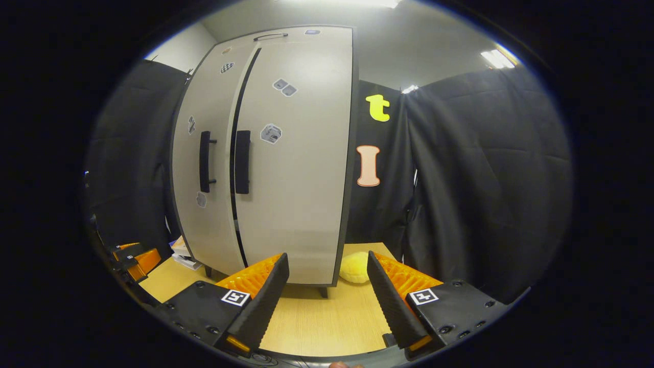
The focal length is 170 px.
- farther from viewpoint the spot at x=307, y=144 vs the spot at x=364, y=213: The spot at x=364, y=213.
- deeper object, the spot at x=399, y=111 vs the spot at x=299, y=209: The spot at x=399, y=111.
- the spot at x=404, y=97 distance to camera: 109.4 centimetres.
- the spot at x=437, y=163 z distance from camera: 83.5 centimetres.
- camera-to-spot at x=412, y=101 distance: 101.7 centimetres.
